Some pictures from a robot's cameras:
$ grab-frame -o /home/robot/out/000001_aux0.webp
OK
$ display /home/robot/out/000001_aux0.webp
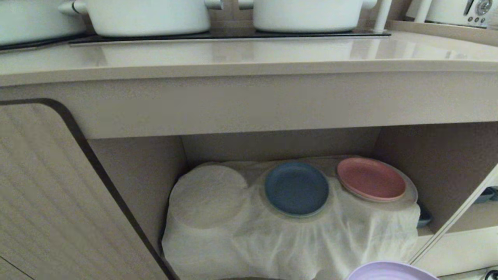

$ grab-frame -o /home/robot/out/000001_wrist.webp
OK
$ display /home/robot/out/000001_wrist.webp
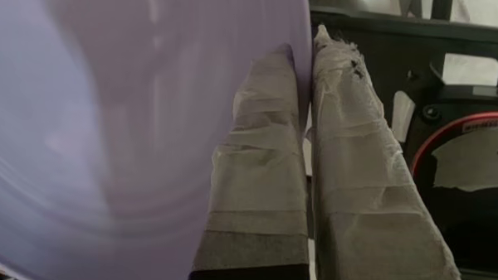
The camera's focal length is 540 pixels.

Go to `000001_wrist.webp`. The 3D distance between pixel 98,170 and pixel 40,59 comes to 50 mm.
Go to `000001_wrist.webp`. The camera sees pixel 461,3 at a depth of 681 mm.
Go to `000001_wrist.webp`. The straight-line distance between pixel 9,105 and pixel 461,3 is 621 mm.
